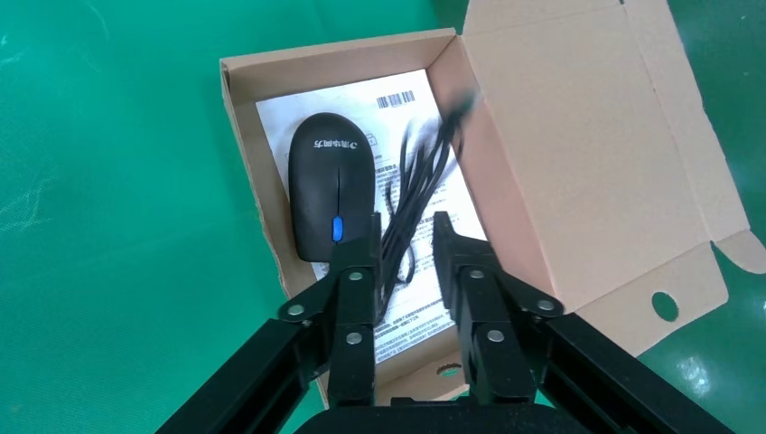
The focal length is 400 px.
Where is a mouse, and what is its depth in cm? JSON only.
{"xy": [331, 185], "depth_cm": 26.3}
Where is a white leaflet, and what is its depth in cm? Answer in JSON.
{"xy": [397, 109], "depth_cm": 31.8}
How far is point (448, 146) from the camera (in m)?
0.322
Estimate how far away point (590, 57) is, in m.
0.319
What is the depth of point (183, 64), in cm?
27.6
